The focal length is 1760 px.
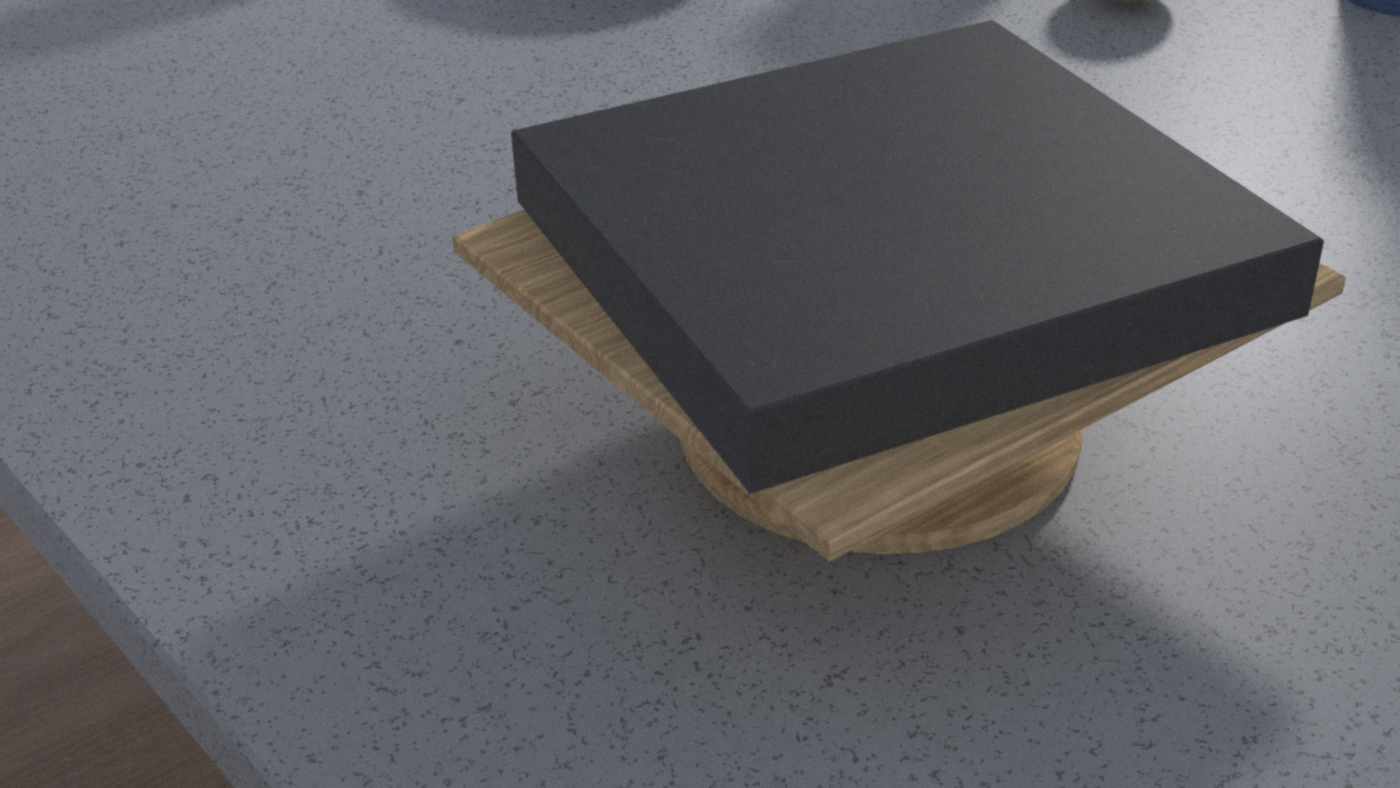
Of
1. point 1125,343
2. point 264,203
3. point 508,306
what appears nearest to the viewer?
point 1125,343

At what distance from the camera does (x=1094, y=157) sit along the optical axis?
557mm

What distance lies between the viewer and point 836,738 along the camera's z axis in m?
0.491

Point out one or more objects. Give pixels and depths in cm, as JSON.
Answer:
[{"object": "box", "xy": [900, 244], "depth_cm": 51.7}]

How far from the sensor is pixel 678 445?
0.601 m

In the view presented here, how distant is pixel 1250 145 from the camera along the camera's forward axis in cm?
76.5

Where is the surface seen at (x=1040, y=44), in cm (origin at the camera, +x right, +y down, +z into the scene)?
(16.5, -16.9, 85.3)

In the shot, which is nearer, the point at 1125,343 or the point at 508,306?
the point at 1125,343

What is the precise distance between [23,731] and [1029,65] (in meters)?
1.037

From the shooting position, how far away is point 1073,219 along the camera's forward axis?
0.526 meters

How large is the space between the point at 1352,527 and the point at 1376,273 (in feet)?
0.523

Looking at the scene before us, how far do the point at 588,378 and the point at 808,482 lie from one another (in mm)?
179

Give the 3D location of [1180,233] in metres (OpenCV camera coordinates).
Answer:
(0.141, -0.047, 0.518)

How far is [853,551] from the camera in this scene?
0.551m

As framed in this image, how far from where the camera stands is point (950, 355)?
47.2 cm

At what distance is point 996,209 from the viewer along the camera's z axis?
0.532 m

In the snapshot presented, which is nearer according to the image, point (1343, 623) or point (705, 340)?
point (705, 340)

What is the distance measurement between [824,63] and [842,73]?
0.010m
